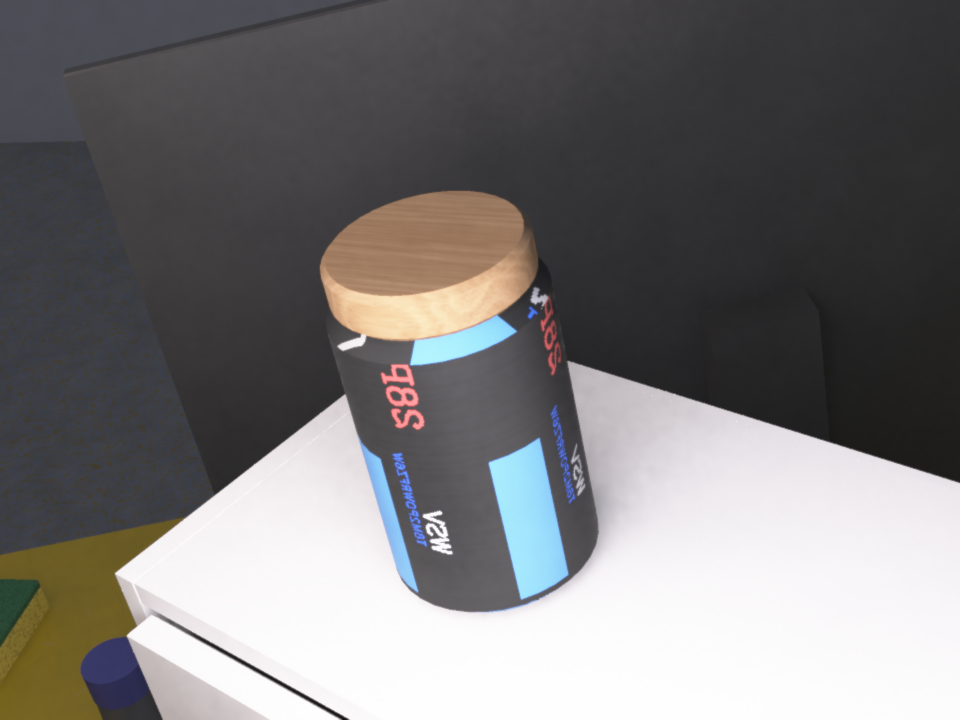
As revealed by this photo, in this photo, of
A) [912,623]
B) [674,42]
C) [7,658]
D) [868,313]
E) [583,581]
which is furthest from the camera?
[7,658]

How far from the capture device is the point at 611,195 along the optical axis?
0.747 metres

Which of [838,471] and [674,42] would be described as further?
[674,42]

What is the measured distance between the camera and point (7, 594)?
44.02 inches

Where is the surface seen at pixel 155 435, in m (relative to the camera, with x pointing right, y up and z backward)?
(-0.597, -0.139, -2.873)

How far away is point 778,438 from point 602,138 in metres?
0.234

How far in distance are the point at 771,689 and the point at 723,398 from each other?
0.350m

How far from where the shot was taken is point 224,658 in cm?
52.1

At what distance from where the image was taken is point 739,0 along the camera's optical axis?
0.704 meters

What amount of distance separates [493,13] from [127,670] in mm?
343

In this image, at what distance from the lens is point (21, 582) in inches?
44.35

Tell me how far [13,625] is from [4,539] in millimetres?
1679

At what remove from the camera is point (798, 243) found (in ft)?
2.547

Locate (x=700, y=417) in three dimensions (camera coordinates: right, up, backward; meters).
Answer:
(0.079, -0.021, -0.561)

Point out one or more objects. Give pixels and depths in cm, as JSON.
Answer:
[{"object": "jar", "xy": [462, 399], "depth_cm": 44.4}]

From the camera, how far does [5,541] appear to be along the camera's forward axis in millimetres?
2689

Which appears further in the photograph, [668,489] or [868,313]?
[868,313]

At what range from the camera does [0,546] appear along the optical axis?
105.50 inches
